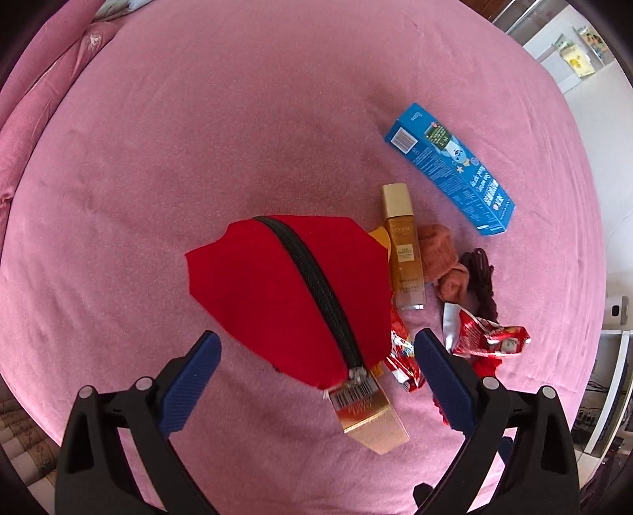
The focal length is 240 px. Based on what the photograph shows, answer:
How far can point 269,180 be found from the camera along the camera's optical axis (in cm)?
23.1

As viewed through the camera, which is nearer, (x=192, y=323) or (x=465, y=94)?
(x=192, y=323)

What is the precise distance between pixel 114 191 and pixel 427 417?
457mm

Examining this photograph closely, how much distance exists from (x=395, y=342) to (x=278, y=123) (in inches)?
10.04

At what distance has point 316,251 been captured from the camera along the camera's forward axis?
0.122 m

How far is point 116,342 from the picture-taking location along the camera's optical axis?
0.626 ft

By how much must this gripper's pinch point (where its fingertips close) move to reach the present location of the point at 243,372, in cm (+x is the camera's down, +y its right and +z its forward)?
(6.8, -7.1, 7.9)

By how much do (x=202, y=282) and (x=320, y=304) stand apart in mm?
64

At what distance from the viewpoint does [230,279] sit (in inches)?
4.65

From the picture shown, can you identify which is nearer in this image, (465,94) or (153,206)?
(153,206)

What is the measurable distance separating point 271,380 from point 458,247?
0.250 meters

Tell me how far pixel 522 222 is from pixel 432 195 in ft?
0.623

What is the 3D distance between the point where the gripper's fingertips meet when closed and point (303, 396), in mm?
126

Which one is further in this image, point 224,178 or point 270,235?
point 224,178

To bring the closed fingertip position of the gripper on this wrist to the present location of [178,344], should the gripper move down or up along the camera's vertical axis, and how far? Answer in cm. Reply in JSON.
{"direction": "down", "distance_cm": 4.4}

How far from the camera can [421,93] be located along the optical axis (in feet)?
0.891

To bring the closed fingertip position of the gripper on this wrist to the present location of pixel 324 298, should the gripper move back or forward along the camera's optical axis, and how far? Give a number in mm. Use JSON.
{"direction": "back", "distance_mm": 19}

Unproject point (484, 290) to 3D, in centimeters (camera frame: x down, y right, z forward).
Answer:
(3.0, 19.1, 22.8)

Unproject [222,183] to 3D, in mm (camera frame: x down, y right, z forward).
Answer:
(-83, -96, 224)

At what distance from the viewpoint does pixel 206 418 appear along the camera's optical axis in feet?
0.641

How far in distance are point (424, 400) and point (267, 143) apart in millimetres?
334

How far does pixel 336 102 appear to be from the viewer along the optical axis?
0.249 m

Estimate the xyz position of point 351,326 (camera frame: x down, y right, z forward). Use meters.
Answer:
(0.029, 0.016, 0.112)

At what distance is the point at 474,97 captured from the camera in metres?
0.294

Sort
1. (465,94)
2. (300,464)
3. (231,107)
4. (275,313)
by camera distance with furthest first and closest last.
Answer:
(465,94) > (231,107) > (300,464) > (275,313)

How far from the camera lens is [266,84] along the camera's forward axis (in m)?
0.240

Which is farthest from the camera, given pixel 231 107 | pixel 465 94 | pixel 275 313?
pixel 465 94
